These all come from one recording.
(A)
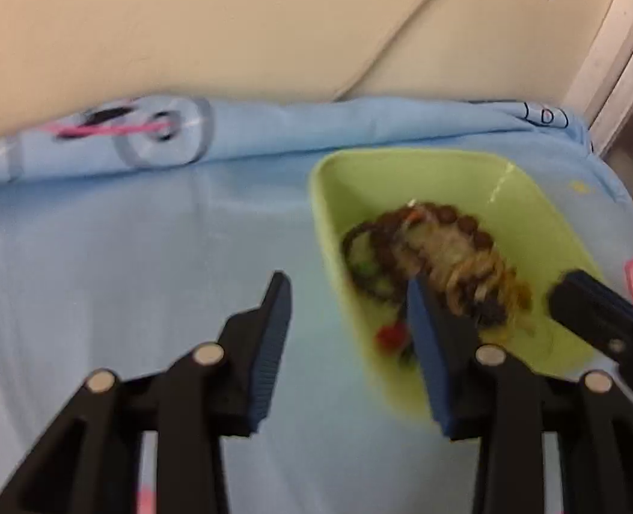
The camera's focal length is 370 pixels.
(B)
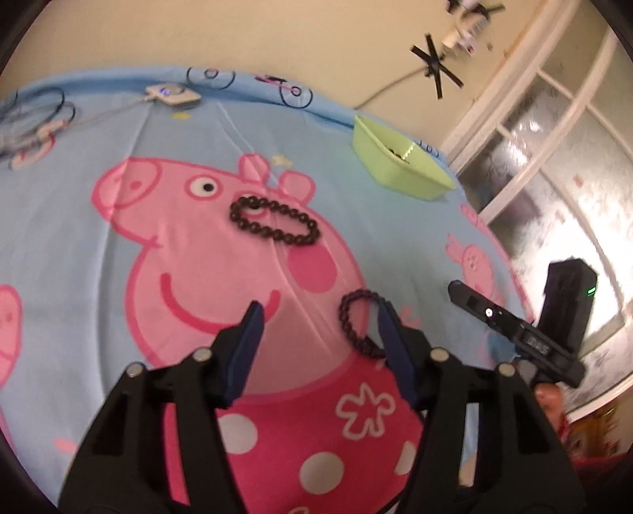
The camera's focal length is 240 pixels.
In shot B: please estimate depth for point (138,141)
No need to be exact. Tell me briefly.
Looks like 0.18 metres.
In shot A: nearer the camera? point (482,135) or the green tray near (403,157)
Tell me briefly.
The green tray near (403,157) is in front.
